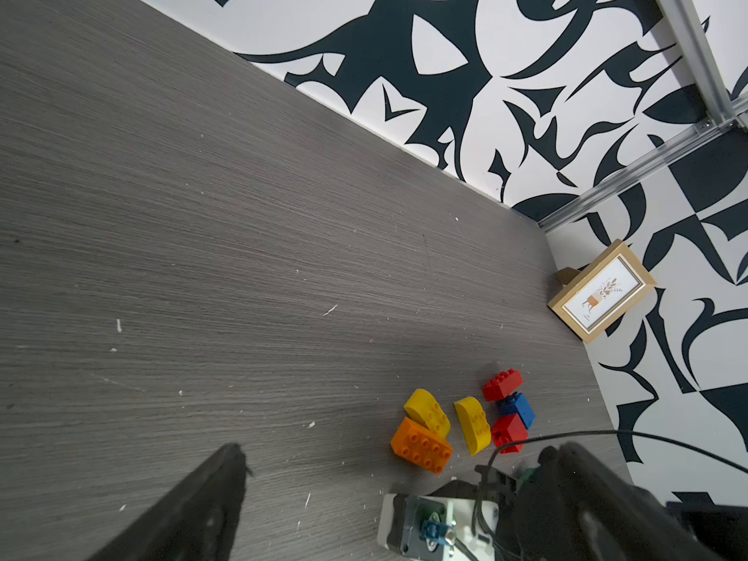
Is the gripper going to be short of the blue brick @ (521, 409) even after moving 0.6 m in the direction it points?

No.

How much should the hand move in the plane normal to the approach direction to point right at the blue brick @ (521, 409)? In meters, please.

0.184 m right; 0.282 m down.

